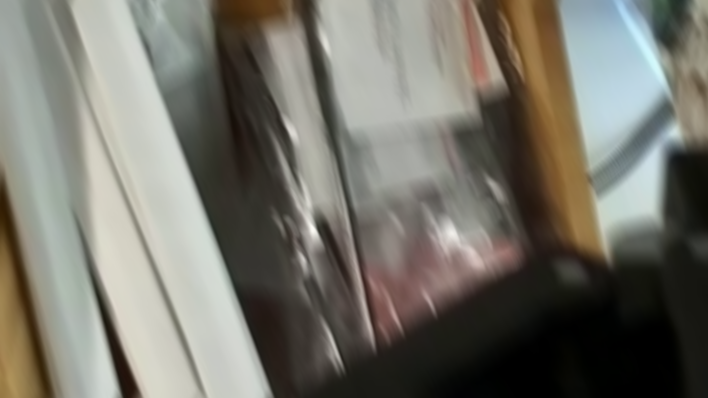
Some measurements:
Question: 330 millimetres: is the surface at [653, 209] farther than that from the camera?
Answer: Yes

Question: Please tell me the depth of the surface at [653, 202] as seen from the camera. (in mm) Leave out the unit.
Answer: 780

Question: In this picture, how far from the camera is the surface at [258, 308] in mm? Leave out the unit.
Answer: 310

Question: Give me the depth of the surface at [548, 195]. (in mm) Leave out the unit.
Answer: 277

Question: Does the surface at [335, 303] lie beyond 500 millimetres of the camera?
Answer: No

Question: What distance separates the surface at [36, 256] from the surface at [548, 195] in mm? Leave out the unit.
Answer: 143

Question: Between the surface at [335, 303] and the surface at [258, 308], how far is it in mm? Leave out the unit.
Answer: 31

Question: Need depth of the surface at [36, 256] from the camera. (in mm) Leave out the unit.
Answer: 285

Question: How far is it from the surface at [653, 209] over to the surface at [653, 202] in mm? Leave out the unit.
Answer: 7

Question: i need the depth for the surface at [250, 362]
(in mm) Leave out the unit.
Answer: 284

